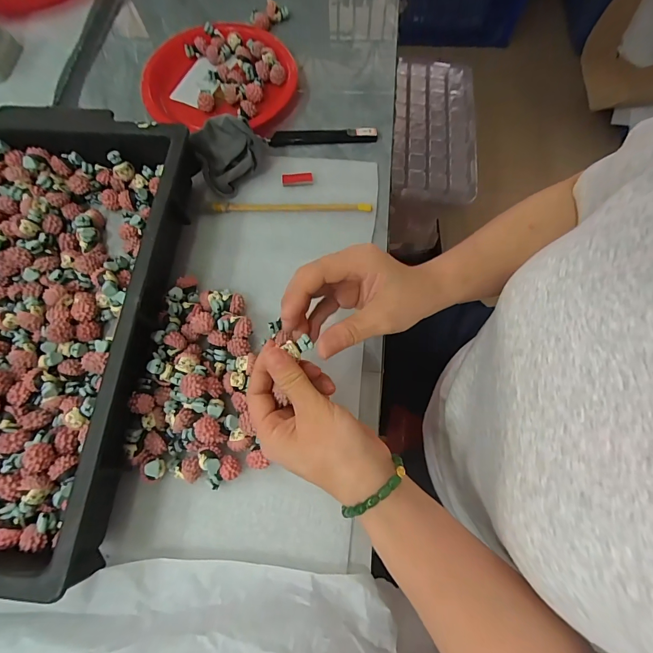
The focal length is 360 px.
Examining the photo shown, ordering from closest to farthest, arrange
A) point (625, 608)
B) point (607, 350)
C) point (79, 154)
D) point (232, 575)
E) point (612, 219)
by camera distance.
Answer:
point (625, 608) → point (607, 350) → point (612, 219) → point (232, 575) → point (79, 154)

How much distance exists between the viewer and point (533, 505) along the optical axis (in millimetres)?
196

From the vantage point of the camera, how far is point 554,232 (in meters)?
0.30

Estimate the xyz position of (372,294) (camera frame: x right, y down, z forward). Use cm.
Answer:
(3.3, -2.3, 25.6)

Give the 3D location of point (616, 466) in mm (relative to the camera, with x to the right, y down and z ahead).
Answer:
(136, 66, 168)

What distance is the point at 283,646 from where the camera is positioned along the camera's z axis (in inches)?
9.51

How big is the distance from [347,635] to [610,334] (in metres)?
0.27

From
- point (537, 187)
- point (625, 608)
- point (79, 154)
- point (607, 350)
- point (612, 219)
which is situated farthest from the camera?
point (537, 187)

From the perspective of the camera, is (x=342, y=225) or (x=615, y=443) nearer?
(x=615, y=443)

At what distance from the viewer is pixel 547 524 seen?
187 millimetres

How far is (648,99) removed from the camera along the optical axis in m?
1.24

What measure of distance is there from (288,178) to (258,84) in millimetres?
135

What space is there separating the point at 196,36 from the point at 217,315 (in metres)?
0.38

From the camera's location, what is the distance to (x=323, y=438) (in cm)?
21.6

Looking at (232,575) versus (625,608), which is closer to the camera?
(625,608)

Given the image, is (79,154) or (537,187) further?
(537,187)

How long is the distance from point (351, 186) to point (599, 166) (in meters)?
0.22

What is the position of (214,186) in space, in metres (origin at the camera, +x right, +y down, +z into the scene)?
(-0.119, -0.149, 0.381)

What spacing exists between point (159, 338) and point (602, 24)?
1774mm

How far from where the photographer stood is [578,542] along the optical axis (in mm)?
172

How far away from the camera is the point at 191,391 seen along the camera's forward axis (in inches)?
11.18

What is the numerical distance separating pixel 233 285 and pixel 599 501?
1.037 feet

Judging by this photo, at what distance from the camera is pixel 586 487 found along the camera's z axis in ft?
0.58
